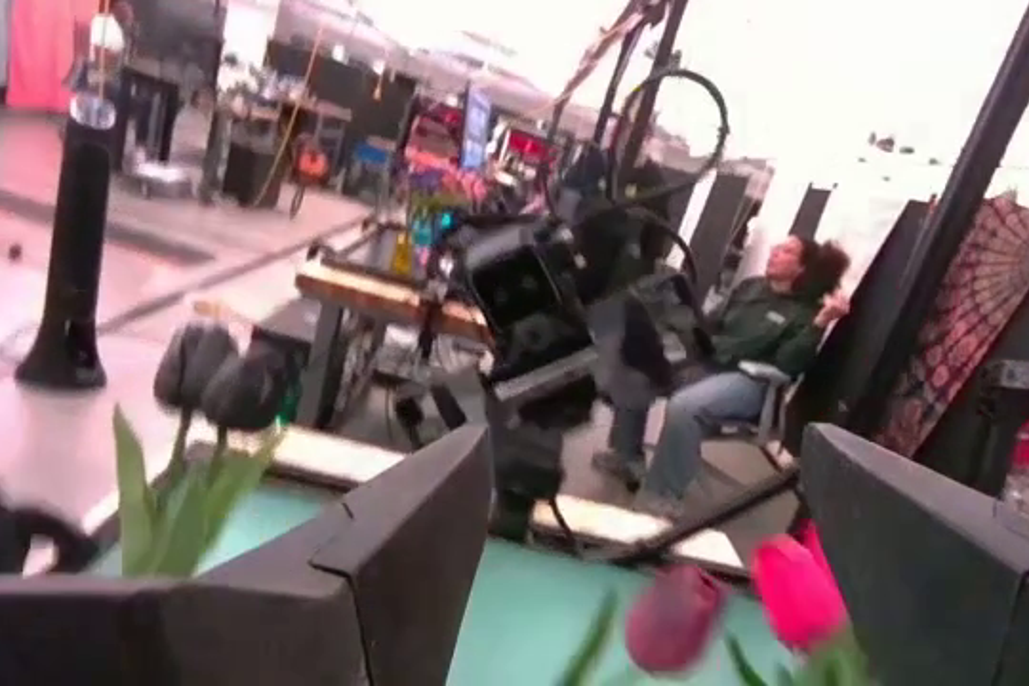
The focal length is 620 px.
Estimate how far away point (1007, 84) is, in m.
0.684
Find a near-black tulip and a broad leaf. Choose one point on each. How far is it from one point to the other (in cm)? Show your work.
Near-black tulip: pixel (202, 345), depth: about 29.9 cm
Broad leaf: pixel (130, 456), depth: about 29.4 cm
Offset in the image plane: about 6.2 cm
Depth offset = 29.9 - 29.4 = 0.5 cm
Straight-line distance = sqrt(offset in the image plane^2 + depth offset^2) = sqrt(6.2^2 + 0.5^2) = 6.2 cm
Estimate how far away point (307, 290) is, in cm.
164.2
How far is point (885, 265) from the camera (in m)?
3.212
